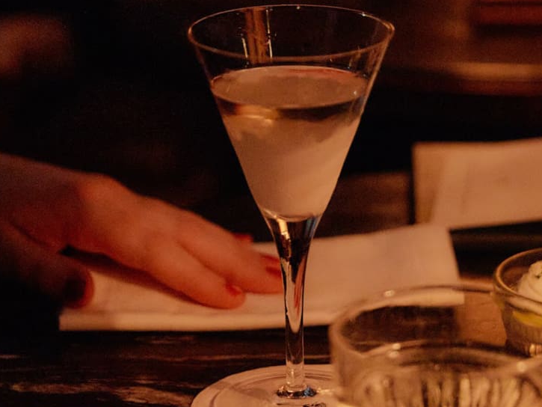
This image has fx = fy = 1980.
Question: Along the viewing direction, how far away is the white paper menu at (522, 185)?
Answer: It's about 101.3 cm away.

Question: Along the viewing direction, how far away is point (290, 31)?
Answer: It's about 84.0 cm away.

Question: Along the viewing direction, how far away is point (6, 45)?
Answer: It's about 150.5 cm away.

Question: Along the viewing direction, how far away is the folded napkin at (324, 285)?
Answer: It's about 90.0 cm away.

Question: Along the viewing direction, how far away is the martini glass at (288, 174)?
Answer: It's about 78.0 cm away.

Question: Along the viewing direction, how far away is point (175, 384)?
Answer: It's about 81.6 cm away.

